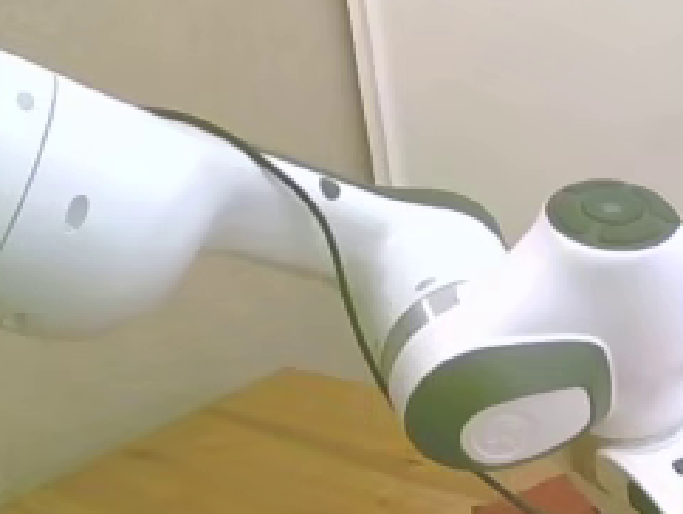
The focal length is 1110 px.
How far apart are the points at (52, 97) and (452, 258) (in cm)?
23.2
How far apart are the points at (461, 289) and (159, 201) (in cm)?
18.1
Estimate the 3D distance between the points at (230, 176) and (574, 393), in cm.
20.1
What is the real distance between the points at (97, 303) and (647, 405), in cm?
30.1
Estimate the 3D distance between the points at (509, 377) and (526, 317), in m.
0.031
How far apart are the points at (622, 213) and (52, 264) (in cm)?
27.5
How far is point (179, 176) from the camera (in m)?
0.459
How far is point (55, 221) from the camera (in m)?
0.419
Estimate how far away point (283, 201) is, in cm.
58.3
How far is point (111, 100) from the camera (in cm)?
45.9
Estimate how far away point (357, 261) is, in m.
0.629
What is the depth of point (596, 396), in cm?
56.3
